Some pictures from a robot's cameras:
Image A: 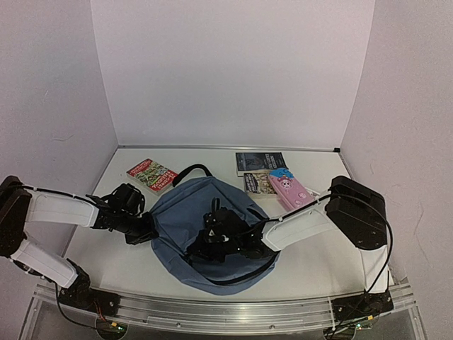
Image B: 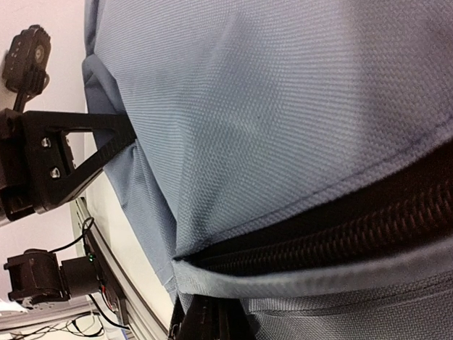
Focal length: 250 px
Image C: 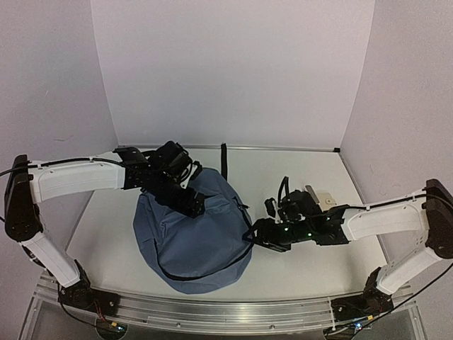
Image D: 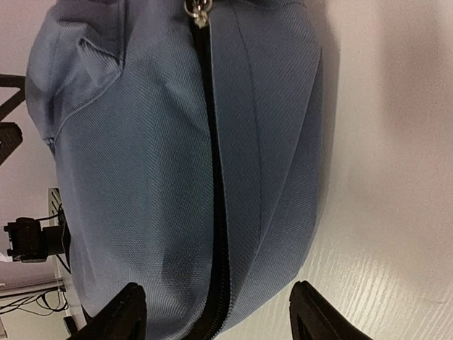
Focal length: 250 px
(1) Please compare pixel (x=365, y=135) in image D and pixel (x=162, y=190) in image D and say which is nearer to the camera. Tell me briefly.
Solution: Pretty sure it's pixel (x=162, y=190) in image D.
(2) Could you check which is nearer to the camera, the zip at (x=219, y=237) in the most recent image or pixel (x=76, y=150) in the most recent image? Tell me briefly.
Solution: The zip at (x=219, y=237) in the most recent image sits closer.
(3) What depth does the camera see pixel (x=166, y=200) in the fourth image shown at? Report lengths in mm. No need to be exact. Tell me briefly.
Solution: Close to 101 millimeters.
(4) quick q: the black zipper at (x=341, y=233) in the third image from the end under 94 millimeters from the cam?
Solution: yes
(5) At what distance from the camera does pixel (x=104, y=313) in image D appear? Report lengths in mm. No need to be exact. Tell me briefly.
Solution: Pixel (x=104, y=313) in image D sits about 62 millimeters away.
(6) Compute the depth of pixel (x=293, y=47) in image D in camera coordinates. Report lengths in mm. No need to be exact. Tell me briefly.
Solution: 119 millimeters or so.
